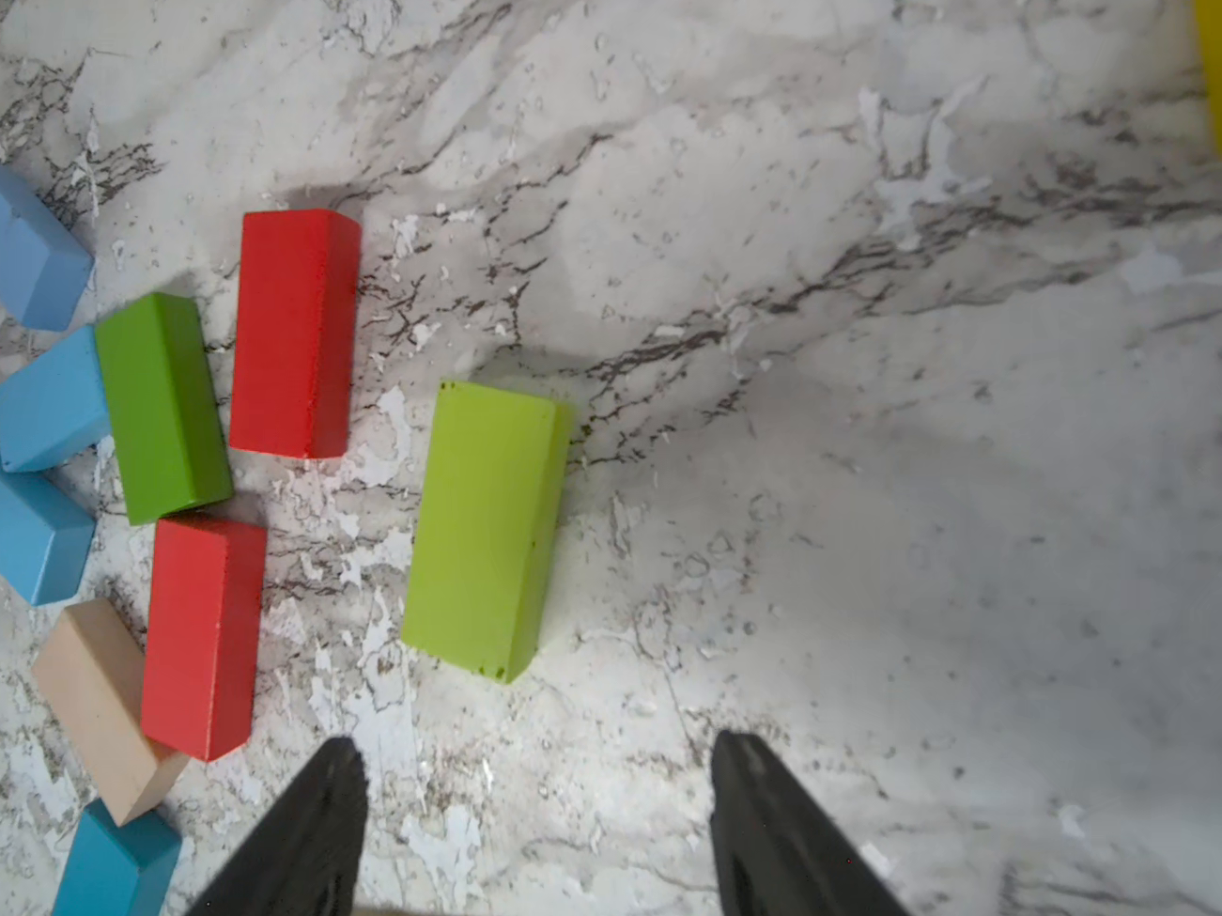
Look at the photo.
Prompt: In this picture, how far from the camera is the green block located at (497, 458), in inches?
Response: 5.5 in

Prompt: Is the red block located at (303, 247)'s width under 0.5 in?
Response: No

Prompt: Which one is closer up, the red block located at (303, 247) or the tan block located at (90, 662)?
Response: The red block

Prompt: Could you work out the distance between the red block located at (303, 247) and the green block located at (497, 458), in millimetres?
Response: 75 mm

